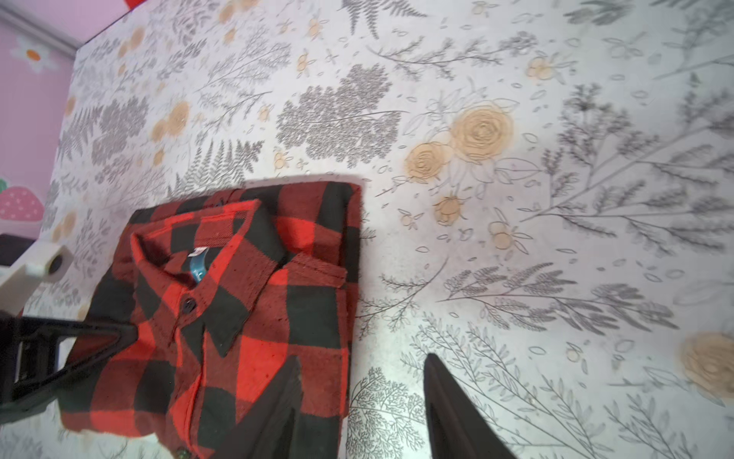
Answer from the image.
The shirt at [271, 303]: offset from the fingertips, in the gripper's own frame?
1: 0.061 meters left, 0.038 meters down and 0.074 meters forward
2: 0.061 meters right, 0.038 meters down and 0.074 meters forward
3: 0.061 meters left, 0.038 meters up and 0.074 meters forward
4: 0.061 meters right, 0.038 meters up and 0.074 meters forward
1: 0.061 meters left, 0.038 meters down and 0.074 meters forward
